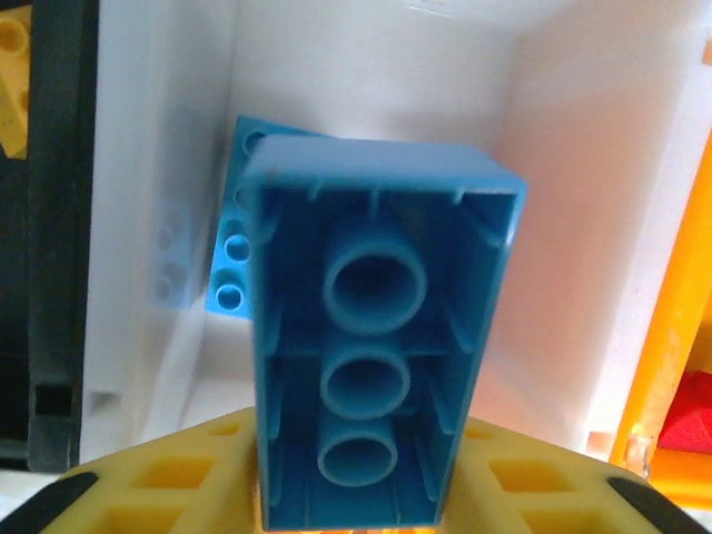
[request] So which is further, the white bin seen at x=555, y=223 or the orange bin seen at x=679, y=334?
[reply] the white bin
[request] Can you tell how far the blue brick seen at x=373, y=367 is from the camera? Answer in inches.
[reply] approx. 2.9 inches
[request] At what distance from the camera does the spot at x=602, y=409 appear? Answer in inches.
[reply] approx. 4.0 inches
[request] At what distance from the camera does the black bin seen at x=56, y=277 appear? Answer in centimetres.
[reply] approx. 8.2 centimetres
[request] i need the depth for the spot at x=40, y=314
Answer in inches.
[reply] approx. 3.3 inches
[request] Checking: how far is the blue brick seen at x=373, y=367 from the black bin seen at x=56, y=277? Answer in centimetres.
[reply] approx. 6.2 centimetres
